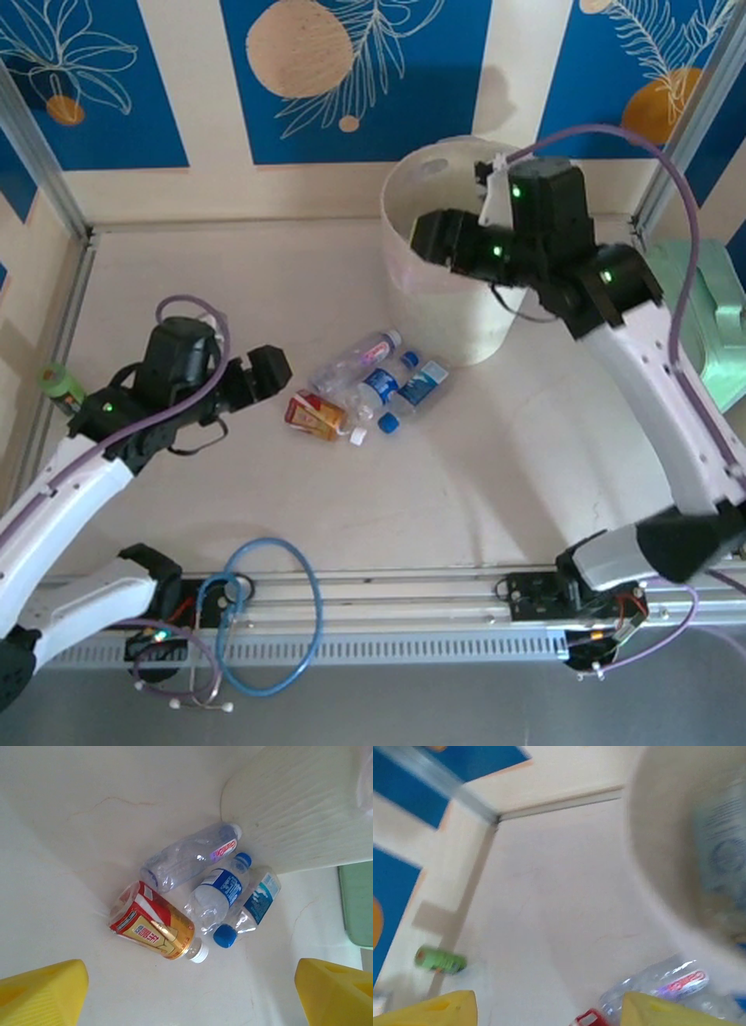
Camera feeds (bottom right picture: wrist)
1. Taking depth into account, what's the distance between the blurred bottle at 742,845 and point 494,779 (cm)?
65.2 cm
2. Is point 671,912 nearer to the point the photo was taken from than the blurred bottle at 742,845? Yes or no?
yes
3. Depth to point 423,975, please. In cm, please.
77.5 cm
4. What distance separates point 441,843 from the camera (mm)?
811 mm
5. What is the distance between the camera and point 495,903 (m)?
0.746 m
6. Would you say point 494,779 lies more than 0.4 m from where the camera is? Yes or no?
yes
